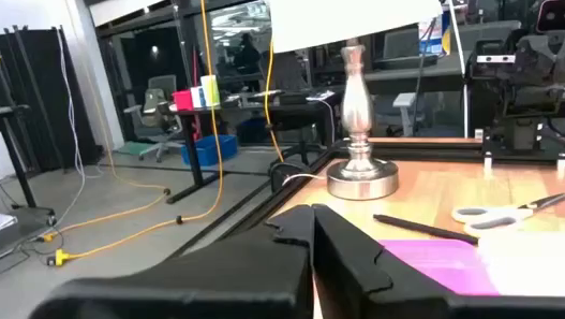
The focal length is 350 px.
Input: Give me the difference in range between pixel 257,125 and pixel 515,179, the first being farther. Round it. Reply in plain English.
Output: Looks like 3.5 meters.
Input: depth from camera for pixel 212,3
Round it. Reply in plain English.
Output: 4.0 meters.
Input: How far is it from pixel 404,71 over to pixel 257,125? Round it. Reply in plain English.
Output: Looks like 3.0 meters.
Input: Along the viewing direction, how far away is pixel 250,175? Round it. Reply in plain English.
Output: That's 3.6 meters.
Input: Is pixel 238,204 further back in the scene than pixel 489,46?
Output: yes
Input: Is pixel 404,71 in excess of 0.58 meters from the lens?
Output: yes
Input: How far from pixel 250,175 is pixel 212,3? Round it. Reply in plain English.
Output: Close to 2.1 meters.
